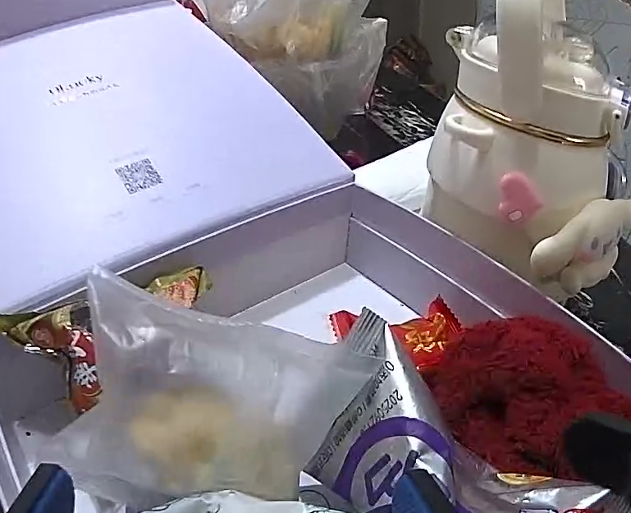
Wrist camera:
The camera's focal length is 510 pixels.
[request] From the viewpoint of this shot, is pixel (530, 103) under 10 inches away?
[reply] Yep
[request] What's the spatial distance between pixel (530, 103) and pixel (65, 461), in inches? Just the number.
[reply] 8.5
[request] What depth does the camera see pixel (231, 372) at, in inches? Just the number.
[reply] 5.6
[request] Pixel (528, 493) vs pixel (78, 181), which is nearer the lens?
[reply] pixel (528, 493)
